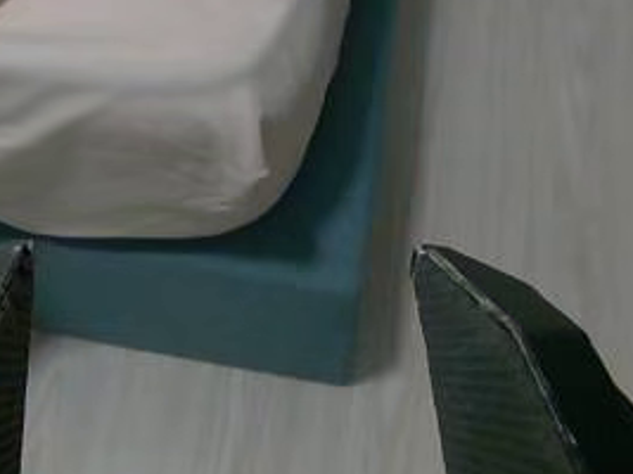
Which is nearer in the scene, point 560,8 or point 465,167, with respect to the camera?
point 465,167

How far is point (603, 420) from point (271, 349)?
0.67 meters

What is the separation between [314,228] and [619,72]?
1.483 feet

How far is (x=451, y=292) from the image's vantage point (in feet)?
0.35

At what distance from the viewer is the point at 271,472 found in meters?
0.76

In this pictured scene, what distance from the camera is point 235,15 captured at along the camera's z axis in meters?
0.50

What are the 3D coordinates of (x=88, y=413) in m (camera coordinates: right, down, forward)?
(-0.182, 0.142, 0.776)

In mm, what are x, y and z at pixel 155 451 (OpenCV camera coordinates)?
(-125, 167, 762)

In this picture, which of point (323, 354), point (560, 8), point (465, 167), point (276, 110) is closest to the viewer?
point (276, 110)

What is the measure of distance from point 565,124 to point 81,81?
565 mm

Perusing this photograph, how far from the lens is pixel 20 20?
48.9cm

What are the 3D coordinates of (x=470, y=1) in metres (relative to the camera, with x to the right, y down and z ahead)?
(0.153, -0.238, 1.006)

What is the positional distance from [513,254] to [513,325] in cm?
78.2

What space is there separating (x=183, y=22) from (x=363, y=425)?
39.3 centimetres

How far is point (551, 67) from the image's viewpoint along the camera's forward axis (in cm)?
96.5

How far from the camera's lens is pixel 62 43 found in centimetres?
48.6

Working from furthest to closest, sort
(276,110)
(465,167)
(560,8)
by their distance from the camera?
(560,8)
(465,167)
(276,110)

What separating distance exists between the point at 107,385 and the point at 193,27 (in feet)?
1.26

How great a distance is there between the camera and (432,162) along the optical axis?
908mm

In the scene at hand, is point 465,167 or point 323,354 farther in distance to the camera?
point 465,167

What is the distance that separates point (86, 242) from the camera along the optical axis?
2.081 ft

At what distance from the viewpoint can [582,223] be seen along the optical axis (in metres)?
0.88
